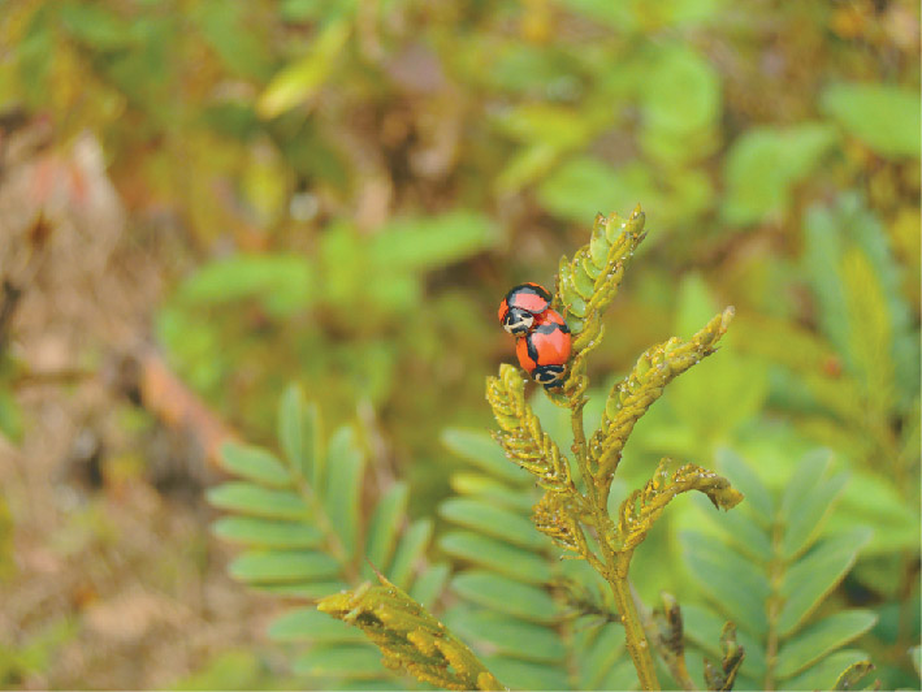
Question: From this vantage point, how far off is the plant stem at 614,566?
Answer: 9.2 cm

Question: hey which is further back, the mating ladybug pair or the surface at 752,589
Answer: The surface at 752,589

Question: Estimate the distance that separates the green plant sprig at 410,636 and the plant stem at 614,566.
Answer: 1.6 cm

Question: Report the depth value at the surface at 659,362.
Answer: 8.8 cm

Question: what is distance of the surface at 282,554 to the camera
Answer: 13.7 cm

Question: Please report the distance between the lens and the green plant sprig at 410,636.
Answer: 8.8 cm

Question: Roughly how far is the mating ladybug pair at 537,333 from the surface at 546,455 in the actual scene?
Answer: 0.9 cm

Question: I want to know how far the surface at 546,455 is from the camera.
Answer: 9.1 cm

